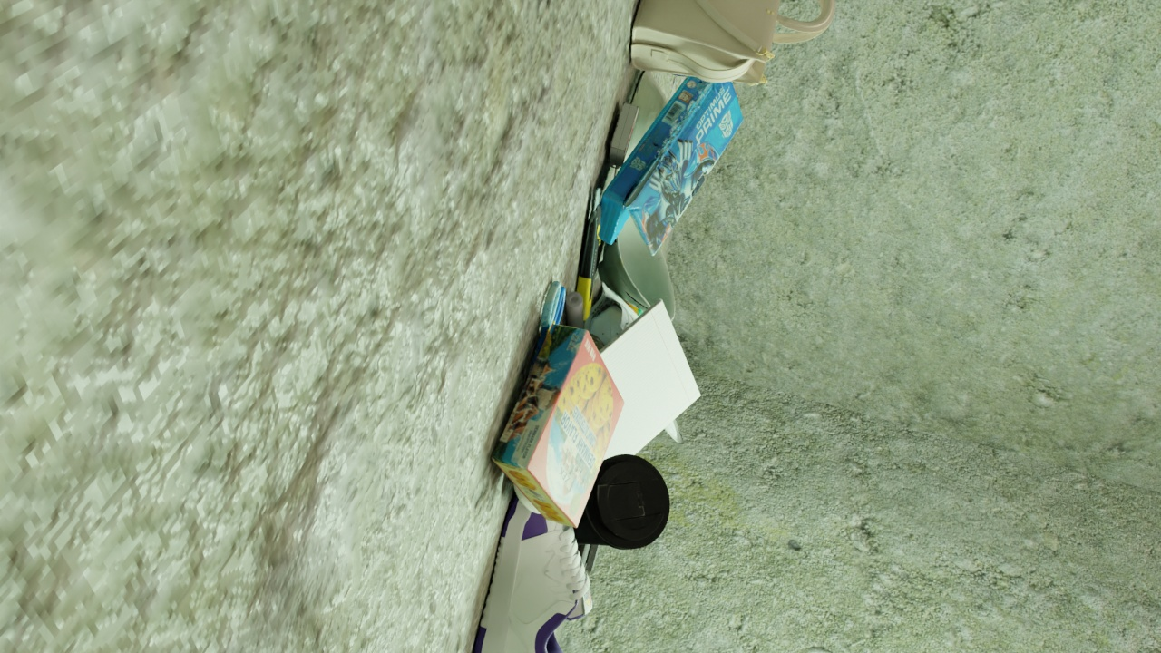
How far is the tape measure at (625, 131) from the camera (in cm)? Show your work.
Edge pixels: (632, 104), (613, 166)
Physical size across the view ~ 7.2 cm
Size in the image = sqrt((632 - 613)**2 + (166 - 104)**2) = 65 px
Focal length ~ 830 px
Distance from the camera = focal length * physical size / size in the image = 830 * 7.2 / 65 = 91.9 cm
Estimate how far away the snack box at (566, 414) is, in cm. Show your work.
Edge pixels: (593, 340), (530, 504)
Physical size across the view ~ 16.6 cm
Size in the image = sqrt((593 - 530)**2 + (504 - 340)**2) = 176 px
Distance from the camera = focal length * physical size / size in the image = 830 * 16.6 / 176 = 78.3 cm
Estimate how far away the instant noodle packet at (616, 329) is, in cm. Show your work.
Edge pixels: (590, 316), (682, 442)
Physical size across the view ~ 20.7 cm
Size in the image = sqrt((682 - 590)**2 + (442 - 316)**2) = 156 px
Distance from the camera = focal length * physical size / size in the image = 830 * 20.7 / 156 = 110.1 cm
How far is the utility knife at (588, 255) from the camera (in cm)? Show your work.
Edge pixels: (596, 186), (582, 325)
Physical size across the view ~ 15.6 cm
Size in the image = sqrt((596 - 582)**2 + (325 - 186)**2) = 140 px
Distance from the camera = focal length * physical size / size in the image = 830 * 15.6 / 140 = 92.5 cm
